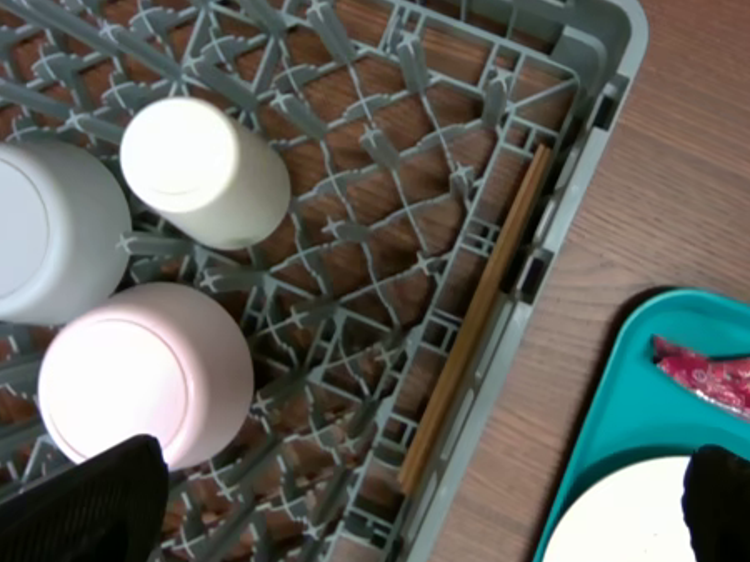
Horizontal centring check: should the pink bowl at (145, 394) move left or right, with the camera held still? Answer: right
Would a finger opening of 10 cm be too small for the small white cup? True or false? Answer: false
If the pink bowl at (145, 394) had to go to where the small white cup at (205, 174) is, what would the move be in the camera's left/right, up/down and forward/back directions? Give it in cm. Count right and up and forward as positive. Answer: (+4.5, +11.3, -2.9)
